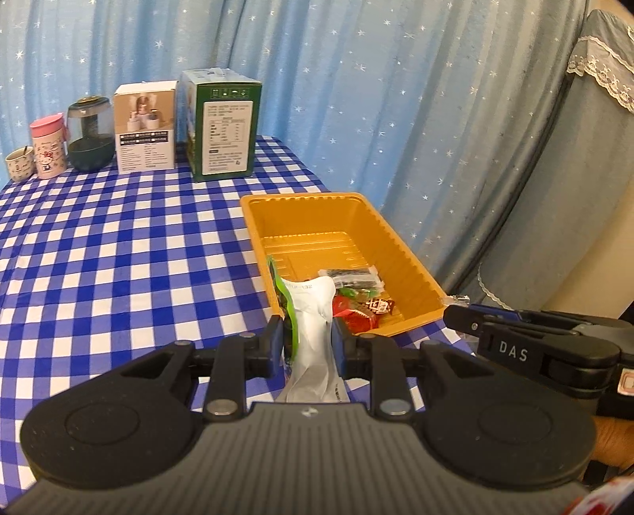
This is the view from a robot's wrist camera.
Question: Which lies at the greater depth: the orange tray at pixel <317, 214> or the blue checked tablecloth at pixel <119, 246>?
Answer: orange tray

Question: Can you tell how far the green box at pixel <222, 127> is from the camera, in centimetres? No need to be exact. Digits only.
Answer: 51

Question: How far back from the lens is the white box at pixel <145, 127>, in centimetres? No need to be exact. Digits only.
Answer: 50

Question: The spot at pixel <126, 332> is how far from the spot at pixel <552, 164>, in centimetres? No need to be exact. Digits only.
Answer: 126

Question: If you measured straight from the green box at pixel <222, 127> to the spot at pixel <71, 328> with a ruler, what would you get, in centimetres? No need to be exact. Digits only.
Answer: 43

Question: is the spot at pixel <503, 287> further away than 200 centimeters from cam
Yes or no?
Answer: No

